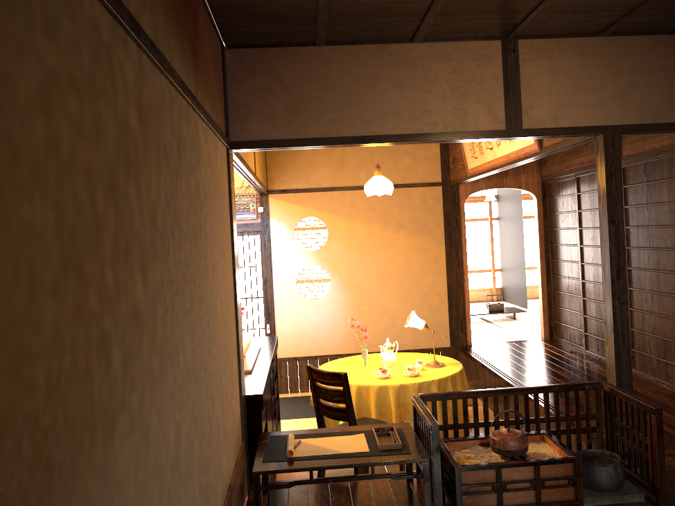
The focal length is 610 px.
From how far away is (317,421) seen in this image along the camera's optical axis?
4616 millimetres

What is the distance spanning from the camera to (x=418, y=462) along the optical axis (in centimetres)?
308

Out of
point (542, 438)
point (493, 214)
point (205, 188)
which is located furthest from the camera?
point (493, 214)

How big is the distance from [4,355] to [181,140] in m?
1.43

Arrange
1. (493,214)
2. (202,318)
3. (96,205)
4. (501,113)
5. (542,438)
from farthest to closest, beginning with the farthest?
1. (493,214)
2. (501,113)
3. (542,438)
4. (202,318)
5. (96,205)

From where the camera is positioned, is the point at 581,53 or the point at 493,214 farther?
the point at 493,214

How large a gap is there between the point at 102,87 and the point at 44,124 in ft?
1.12

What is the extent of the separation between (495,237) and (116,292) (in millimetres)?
15624

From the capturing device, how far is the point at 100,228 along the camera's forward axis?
1256 mm

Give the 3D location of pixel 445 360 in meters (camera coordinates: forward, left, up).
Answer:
(5.71, -1.00, -0.99)

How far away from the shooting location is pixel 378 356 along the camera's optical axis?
239 inches

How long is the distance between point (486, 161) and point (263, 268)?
118 inches

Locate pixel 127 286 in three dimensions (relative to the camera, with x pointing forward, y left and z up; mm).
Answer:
(1423, 485, -76)

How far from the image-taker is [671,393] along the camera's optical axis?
5132 millimetres

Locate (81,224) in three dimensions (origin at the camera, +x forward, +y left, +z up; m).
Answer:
(1.15, 0.48, 0.05)

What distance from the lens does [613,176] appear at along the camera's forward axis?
12.2ft

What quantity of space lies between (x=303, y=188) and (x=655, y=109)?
4.45 metres

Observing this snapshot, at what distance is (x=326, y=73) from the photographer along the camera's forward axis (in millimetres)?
3609

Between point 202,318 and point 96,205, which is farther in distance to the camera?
point 202,318

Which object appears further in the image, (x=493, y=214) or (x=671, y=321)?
(x=493, y=214)

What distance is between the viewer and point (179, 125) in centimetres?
215

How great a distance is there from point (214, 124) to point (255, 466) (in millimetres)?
1699

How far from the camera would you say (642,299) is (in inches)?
219
